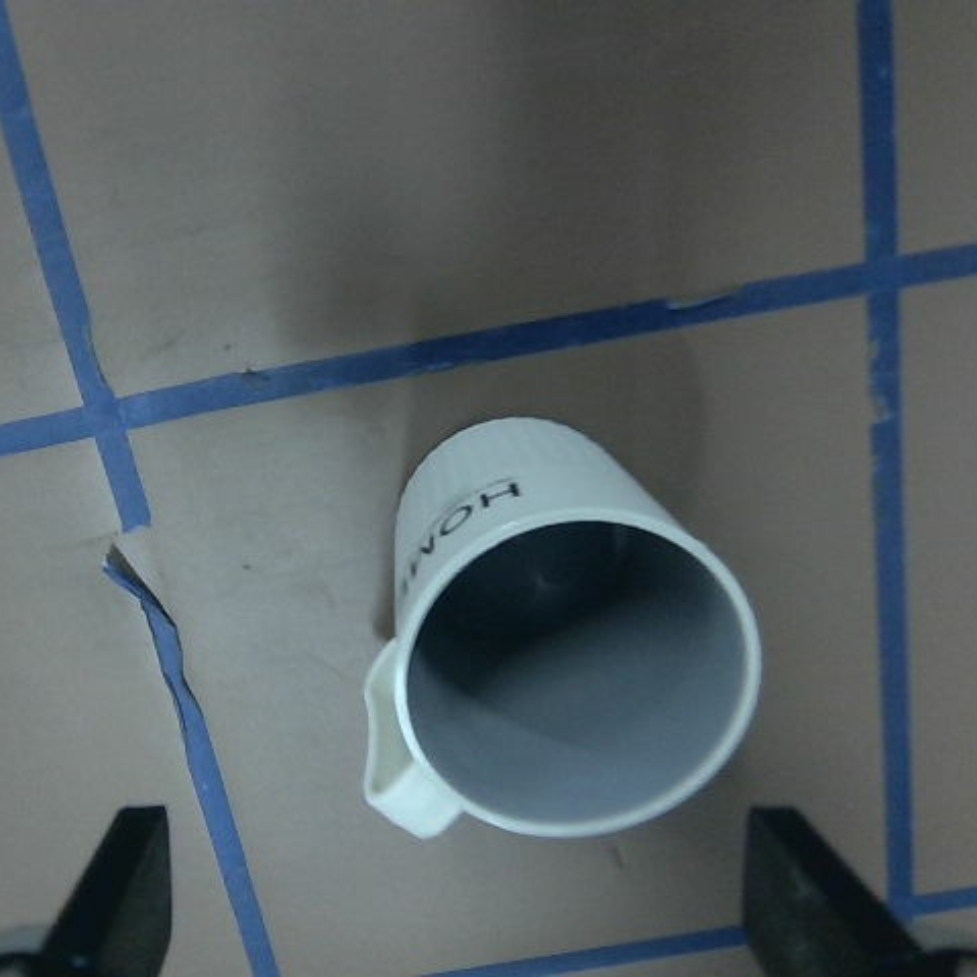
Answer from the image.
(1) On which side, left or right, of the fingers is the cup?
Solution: Right
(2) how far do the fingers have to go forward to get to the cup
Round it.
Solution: 0.12 metres
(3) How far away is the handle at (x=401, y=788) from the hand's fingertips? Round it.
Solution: 0.08 metres
